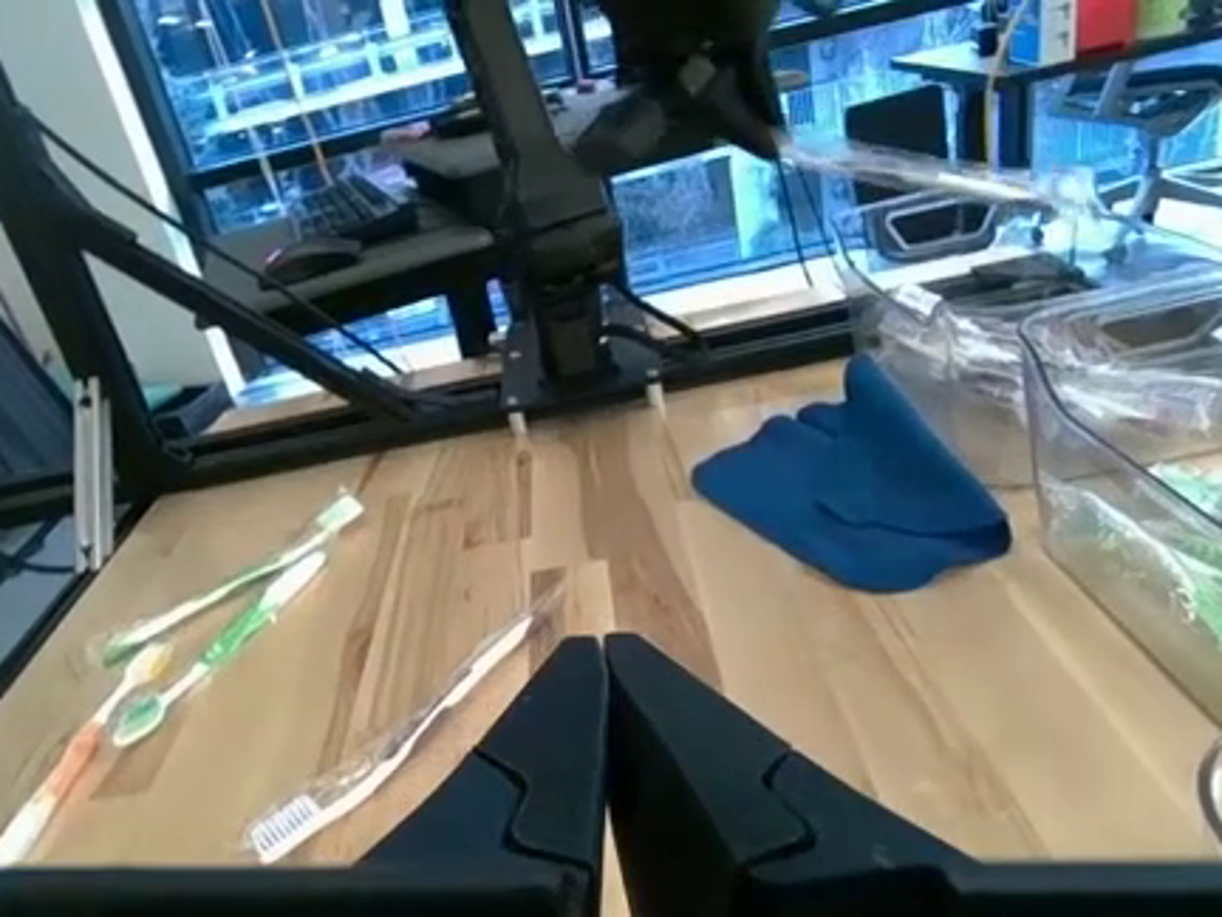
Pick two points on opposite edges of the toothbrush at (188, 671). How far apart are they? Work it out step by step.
Physical span ≈ 16.5 cm
Opposite edges: (114, 741), (317, 552)
Apparent span = √((317 − 114)² + (741 − 552)²) = 277 px
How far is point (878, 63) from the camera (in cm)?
325.4
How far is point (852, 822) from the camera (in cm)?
6.2
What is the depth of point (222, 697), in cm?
47.9
